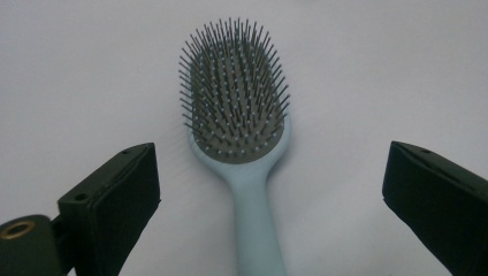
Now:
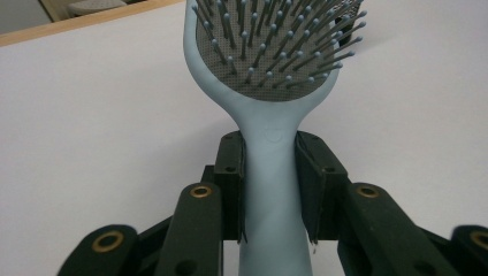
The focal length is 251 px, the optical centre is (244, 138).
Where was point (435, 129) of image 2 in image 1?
[441, 46]
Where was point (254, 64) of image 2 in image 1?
moved
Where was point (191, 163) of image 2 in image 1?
hidden
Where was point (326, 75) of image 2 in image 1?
moved
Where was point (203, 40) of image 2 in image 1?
moved
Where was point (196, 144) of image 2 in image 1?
hidden
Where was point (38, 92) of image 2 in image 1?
[61, 35]
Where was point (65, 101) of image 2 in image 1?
[89, 42]
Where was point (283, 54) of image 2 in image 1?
moved
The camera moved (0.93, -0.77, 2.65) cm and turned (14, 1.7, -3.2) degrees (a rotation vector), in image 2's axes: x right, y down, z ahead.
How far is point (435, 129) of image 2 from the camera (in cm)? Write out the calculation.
Same point in image 1: (441, 46)
Lens distortion: small
Without the rotation = (441, 46) rotated by (-14, -1.7, 3.2) degrees = (423, 122)
Disparity in x = 423 - 435 = -12 px
Pixels from centre = 423 - 244 = 179 px
Depth = (focal length · move right - pixels from centre · move ahead) / disparity = (251 · 0.93 - 179 · 2.65) / (-12) = (233.43 - 474.35) / (-12) = -240.92 / (-12) = 20.1 cm
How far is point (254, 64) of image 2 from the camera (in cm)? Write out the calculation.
Same point in image 1: it moved, so can't triangulate
Depth by eye ≈ 8.5 cm
